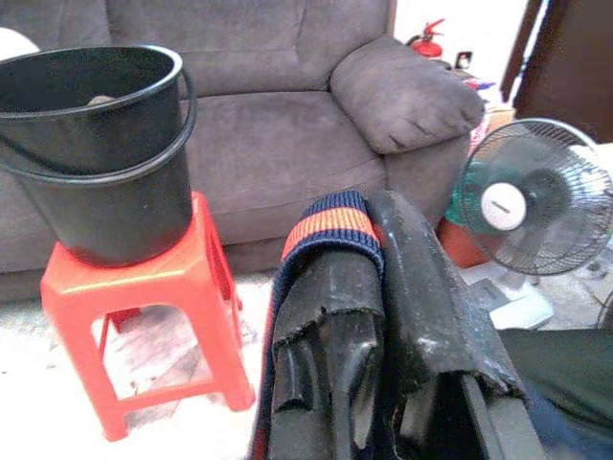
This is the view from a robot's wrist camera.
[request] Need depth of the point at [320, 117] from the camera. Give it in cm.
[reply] 106.0 centimeters
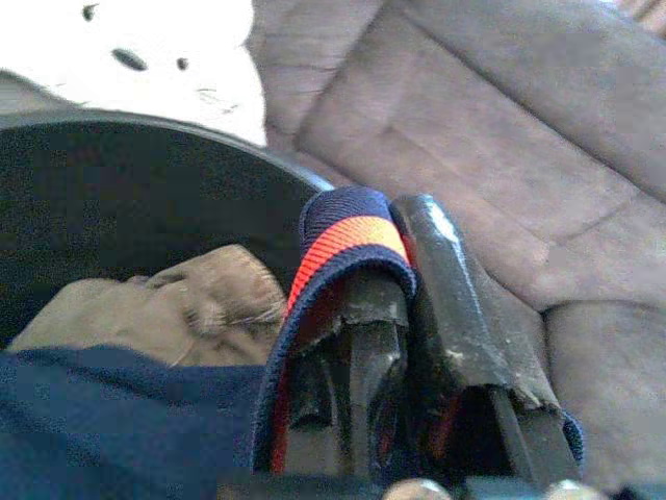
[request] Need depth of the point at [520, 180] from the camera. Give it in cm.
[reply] 80.7 centimeters
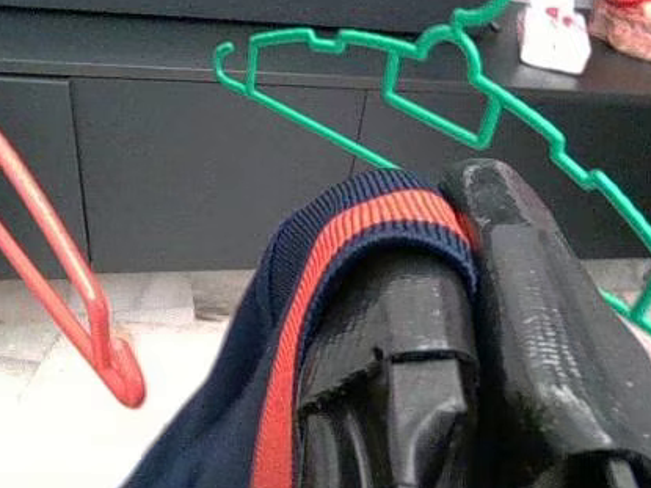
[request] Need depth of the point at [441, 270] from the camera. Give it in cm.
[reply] 6.6 centimeters
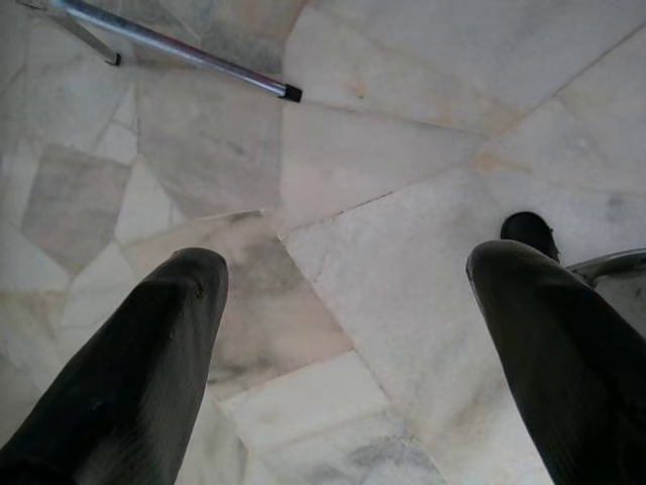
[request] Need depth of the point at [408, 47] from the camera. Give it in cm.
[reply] 62.3 centimeters
